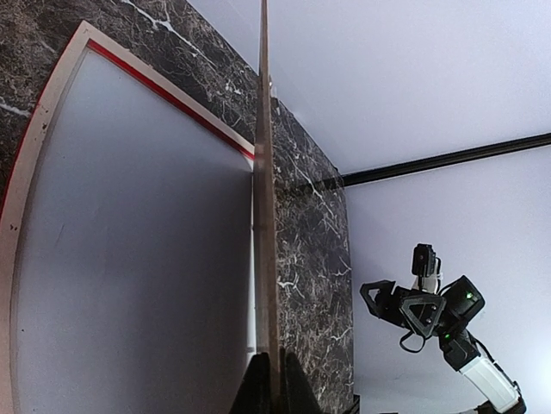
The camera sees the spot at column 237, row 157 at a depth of 405 mm.
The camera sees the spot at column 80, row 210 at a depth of 199 mm.
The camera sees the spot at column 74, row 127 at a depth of 199 mm.
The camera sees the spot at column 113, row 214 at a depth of 228 mm.
